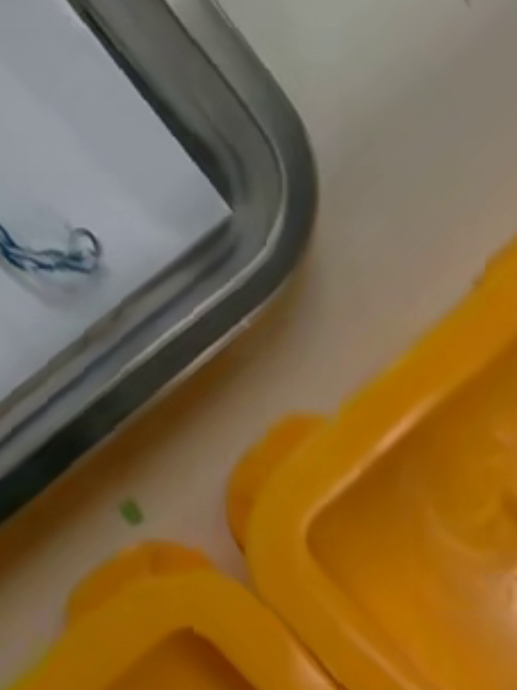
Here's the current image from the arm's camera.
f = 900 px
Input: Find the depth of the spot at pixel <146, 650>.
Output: I'd estimate 200 millimeters.
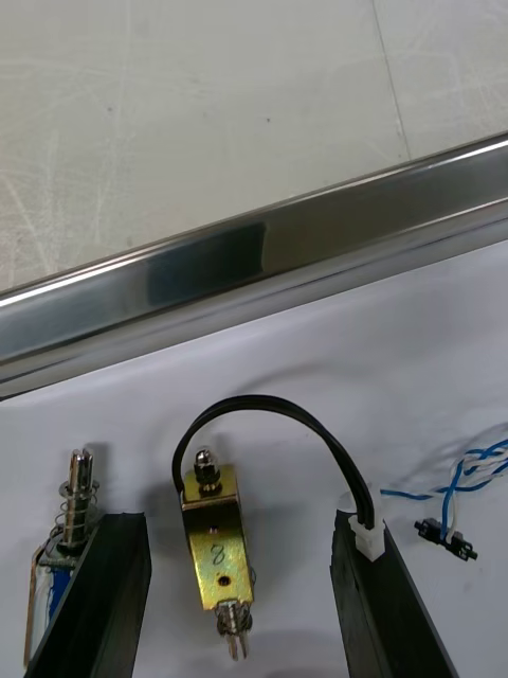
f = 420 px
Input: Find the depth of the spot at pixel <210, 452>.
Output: I'd estimate 106 millimeters.
